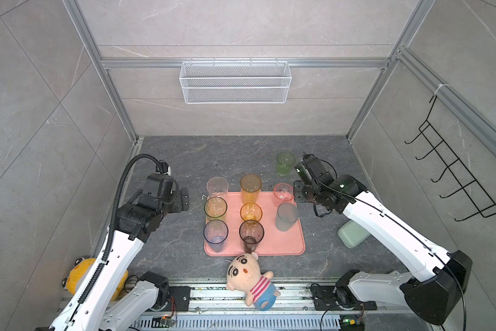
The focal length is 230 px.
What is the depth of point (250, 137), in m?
1.236
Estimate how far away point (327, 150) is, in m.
1.182
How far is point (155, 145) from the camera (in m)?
1.203
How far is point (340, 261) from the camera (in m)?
0.832
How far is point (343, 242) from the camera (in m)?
0.852
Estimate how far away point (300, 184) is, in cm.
69.9
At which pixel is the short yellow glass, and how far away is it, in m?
(249, 210), 0.910 m
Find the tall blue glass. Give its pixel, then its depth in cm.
(216, 236), 85.7 cm
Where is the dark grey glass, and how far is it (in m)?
(250, 236), 0.866 m
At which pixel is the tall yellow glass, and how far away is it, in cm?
(250, 190), 85.4 cm
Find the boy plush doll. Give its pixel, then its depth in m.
(244, 268), 0.728 m
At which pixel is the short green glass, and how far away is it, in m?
(283, 166), 1.015 m
